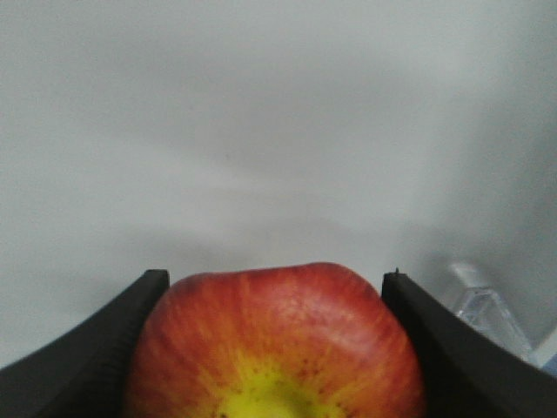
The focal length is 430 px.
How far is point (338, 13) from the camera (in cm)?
13.9
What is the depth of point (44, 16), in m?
0.136
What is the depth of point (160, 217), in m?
0.169
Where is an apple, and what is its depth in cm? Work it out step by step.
Position in the image: (294, 341)
Edge pixels: (138, 340), (409, 340)
Apparent size = 409 - 138 = 271 px
Actual size ≈ 5.6 cm
Depth = focal length · actual size / apparent size = 430 · 5.6 / 271 = 8.9 cm
